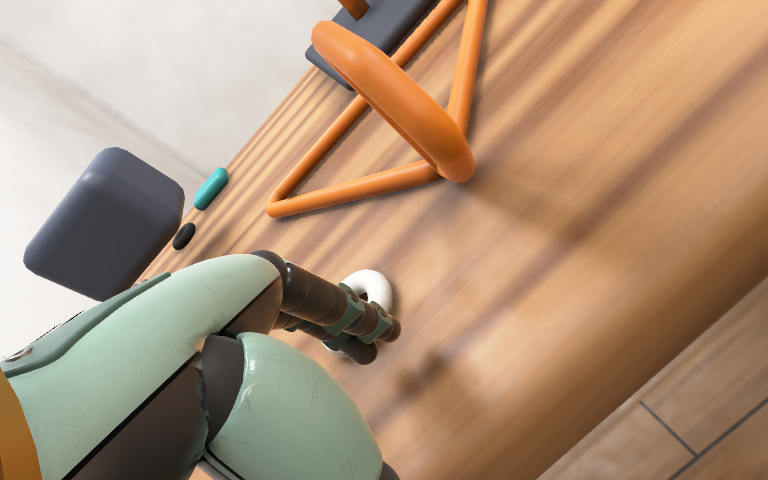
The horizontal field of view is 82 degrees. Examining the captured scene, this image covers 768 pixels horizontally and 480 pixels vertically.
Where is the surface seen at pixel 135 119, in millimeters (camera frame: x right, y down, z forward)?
(-1844, -894, 3257)

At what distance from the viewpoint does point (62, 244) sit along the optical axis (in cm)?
37.9

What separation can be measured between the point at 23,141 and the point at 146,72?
1250mm

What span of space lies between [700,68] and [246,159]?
51.0 centimetres

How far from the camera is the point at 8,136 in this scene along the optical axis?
6.771ft

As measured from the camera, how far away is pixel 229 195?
0.540 meters

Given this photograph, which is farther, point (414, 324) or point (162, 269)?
point (162, 269)

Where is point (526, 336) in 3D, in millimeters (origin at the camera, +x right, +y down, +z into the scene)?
(52, 35, 159)

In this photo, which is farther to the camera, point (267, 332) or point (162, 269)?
point (162, 269)

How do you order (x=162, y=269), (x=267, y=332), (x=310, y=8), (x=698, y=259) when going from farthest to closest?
(x=310, y=8)
(x=162, y=269)
(x=698, y=259)
(x=267, y=332)

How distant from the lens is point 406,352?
0.641ft

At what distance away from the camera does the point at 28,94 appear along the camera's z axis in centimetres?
251.2

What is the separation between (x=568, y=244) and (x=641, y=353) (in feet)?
0.146

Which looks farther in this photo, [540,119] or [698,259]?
[540,119]

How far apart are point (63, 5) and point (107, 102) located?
0.620 m

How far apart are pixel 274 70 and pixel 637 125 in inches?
141.38

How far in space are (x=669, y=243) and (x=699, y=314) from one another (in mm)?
30

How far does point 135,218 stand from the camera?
388mm

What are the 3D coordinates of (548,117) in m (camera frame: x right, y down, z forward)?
(0.080, -0.060, 0.214)

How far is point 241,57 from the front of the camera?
328.5 centimetres

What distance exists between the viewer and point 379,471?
0.083 m

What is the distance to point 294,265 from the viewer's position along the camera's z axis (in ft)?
0.422

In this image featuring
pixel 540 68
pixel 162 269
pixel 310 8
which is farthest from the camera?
pixel 310 8
